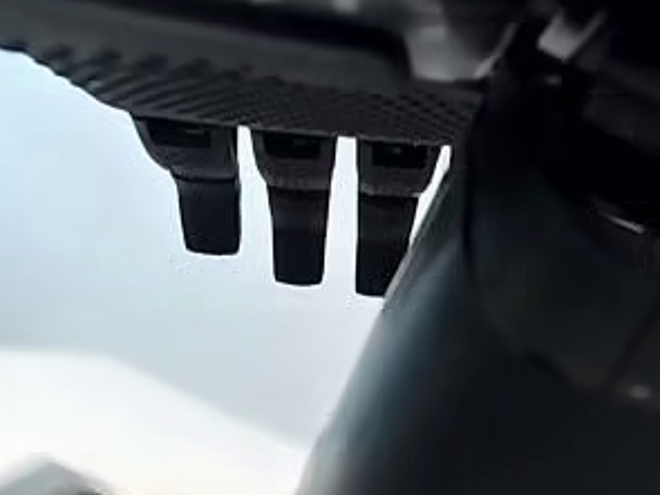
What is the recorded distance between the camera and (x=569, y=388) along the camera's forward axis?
0.196 ft

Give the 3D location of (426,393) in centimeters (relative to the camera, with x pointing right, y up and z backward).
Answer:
(1.0, -1.5, -6.7)

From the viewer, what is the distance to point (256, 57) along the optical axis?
67 millimetres

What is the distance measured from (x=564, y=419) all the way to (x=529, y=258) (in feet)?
0.053

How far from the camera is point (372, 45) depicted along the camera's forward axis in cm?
6.1

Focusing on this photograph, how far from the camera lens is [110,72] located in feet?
0.267

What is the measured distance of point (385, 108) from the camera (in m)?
0.080

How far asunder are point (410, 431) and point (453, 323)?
0.013 meters

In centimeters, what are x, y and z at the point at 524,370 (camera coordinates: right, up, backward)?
(1.8, -1.1, -6.1)

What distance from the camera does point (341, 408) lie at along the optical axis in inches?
3.26

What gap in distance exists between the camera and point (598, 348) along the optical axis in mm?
58

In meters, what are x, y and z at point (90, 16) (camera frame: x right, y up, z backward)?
(-0.022, 0.021, -0.068)

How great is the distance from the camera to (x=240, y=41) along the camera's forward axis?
0.065 metres

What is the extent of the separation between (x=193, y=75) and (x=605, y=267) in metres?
0.048

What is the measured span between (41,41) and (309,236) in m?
0.091

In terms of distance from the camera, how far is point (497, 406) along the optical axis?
63 millimetres

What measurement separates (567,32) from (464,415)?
0.036 m
